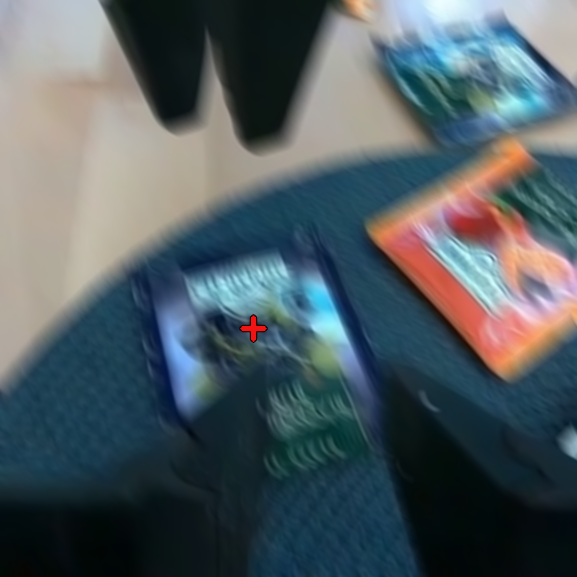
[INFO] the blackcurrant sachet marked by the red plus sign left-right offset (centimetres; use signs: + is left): +1.5
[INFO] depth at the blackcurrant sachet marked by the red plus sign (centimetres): 15.8
